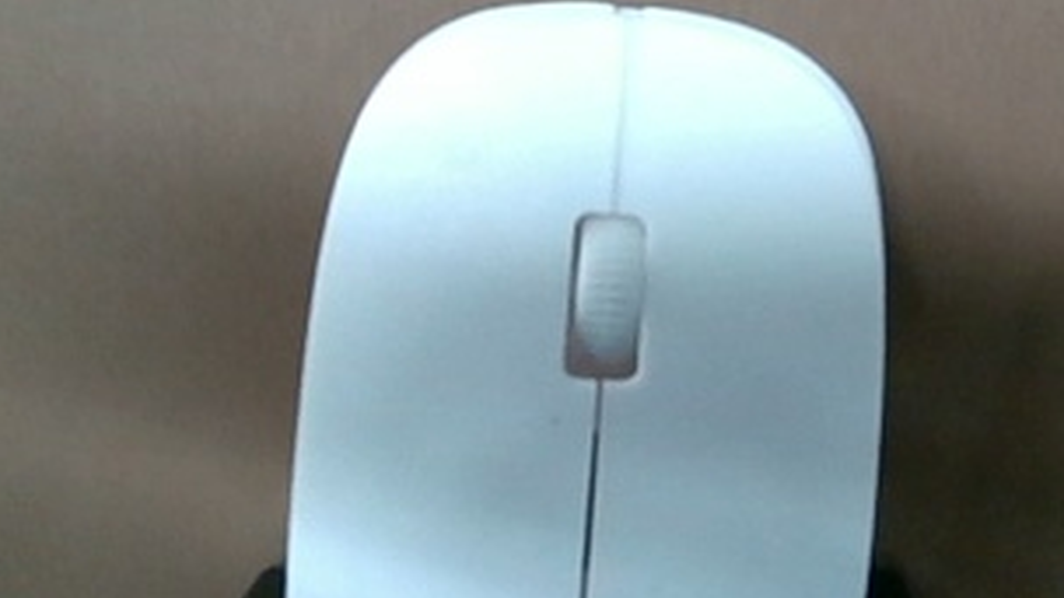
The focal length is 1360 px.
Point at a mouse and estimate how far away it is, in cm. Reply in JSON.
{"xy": [593, 424], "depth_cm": 13.7}
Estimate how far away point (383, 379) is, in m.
0.135
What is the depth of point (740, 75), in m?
0.142
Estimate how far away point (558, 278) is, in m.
0.137
